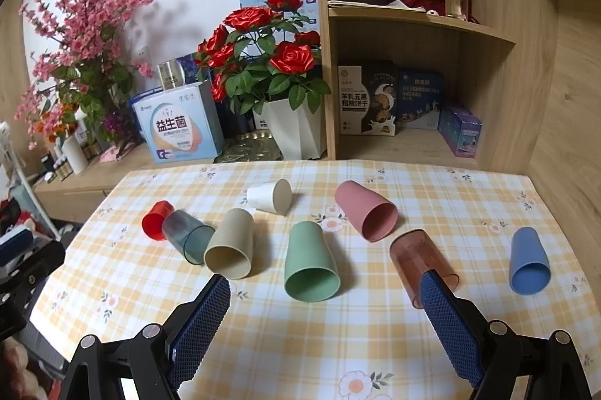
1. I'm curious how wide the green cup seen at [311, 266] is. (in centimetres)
Best guess: 6.4 centimetres.
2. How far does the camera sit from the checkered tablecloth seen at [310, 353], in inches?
The camera is 10.9 inches from the checkered tablecloth seen at [310, 353].
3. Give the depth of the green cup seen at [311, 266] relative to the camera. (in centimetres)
29.5 centimetres.
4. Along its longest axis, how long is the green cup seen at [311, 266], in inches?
Around 4.6 inches long.
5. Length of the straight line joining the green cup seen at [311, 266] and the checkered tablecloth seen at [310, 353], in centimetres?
That's roughly 11.0 centimetres.
